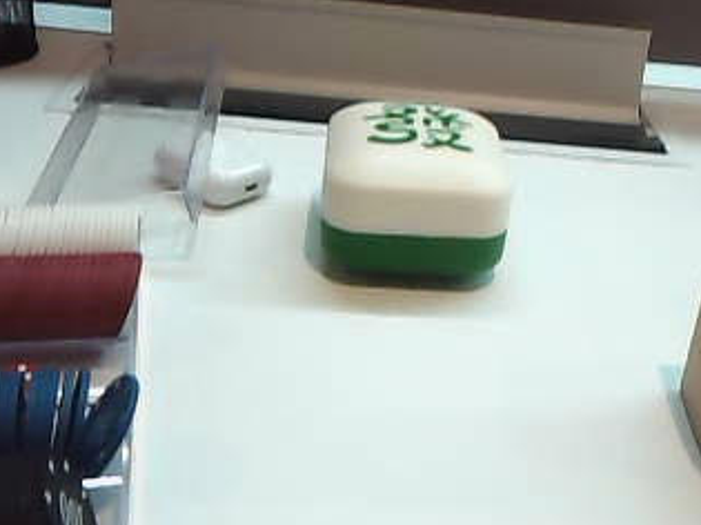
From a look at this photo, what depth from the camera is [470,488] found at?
35.2cm

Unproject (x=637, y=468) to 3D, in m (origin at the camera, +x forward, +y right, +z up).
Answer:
(0.364, 0.106, -0.076)

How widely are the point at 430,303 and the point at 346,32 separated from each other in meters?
0.302

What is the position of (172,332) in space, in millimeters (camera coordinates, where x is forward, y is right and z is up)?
(430, -73, -29)

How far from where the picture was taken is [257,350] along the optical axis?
1.380 ft

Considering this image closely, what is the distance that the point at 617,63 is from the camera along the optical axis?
69.9 cm

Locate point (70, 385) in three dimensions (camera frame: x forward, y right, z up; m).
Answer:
(0.332, -0.087, -0.039)

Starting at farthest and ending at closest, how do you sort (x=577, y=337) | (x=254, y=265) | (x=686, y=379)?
1. (x=254, y=265)
2. (x=577, y=337)
3. (x=686, y=379)

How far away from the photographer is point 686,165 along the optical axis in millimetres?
621

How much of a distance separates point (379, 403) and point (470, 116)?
176 mm

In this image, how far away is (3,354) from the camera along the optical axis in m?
0.387

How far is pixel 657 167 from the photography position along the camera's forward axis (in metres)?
0.614

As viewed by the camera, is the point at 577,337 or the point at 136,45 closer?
the point at 577,337

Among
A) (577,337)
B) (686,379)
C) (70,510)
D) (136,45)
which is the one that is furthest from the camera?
(136,45)

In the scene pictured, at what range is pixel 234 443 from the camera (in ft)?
1.213

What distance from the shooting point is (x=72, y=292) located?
388 millimetres

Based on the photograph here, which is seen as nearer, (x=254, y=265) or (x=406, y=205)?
(x=406, y=205)

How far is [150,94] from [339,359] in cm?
30.8

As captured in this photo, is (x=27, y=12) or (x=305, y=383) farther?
(x=27, y=12)

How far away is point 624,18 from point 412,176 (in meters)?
0.352

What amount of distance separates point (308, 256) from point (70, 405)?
0.185m

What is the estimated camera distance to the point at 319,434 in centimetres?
37.5

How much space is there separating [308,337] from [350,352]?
0.068ft
